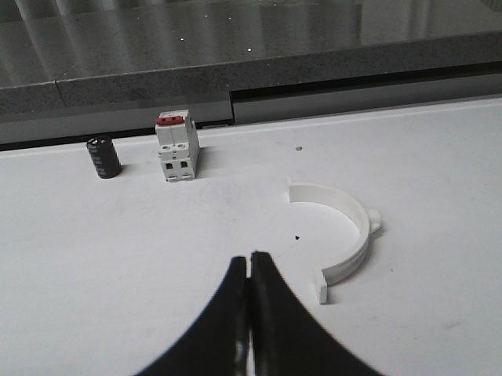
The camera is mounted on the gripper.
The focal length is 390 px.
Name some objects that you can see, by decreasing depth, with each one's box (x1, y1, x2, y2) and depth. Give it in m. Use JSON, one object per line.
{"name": "black cylinder", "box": [86, 136, 122, 179], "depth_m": 0.464}
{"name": "white circuit breaker", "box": [155, 110, 199, 182], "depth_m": 0.445}
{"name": "white curved plastic part", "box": [287, 177, 381, 304], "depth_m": 0.339}

